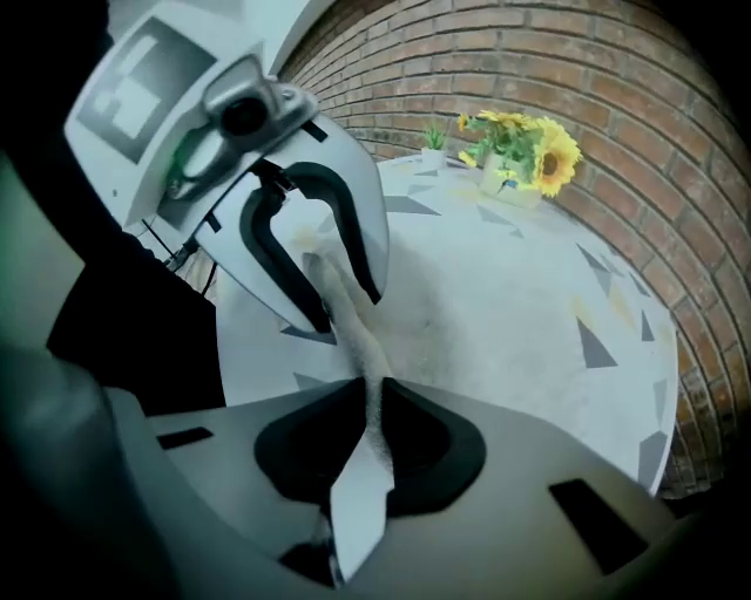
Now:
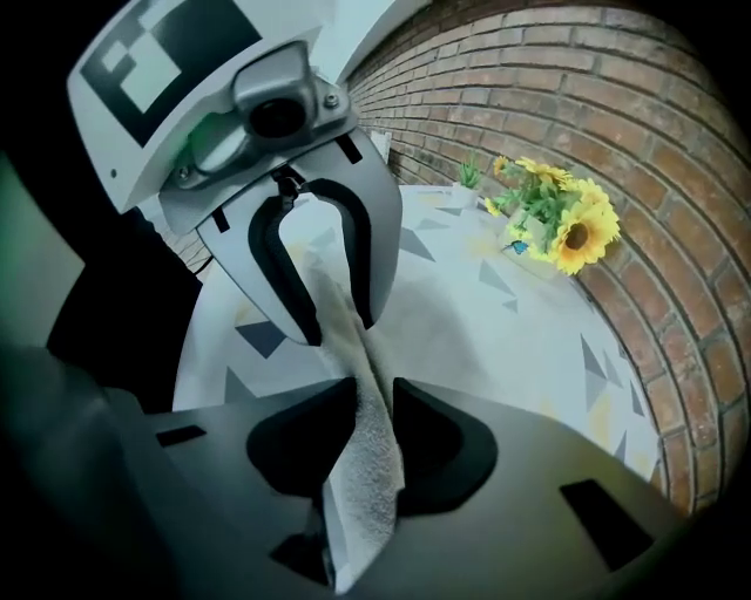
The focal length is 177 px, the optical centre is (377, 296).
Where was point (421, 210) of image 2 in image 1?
[402, 179]
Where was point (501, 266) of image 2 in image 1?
[493, 206]
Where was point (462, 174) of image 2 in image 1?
[428, 138]
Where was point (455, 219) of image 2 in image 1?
[436, 179]
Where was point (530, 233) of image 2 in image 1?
[514, 171]
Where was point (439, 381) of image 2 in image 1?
[497, 301]
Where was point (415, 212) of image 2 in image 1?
[397, 182]
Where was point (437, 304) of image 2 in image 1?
[461, 245]
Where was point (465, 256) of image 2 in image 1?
[461, 205]
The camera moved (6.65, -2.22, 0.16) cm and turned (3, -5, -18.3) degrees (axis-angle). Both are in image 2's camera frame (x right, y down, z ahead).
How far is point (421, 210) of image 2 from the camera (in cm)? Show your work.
In image 1: (402, 179)
Lens distortion: too large to triangulate
Depth by eye ≈ 33.8 cm
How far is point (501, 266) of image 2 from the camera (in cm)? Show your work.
In image 1: (493, 206)
Lens distortion: too large to triangulate
Depth by eye ≈ 24.1 cm
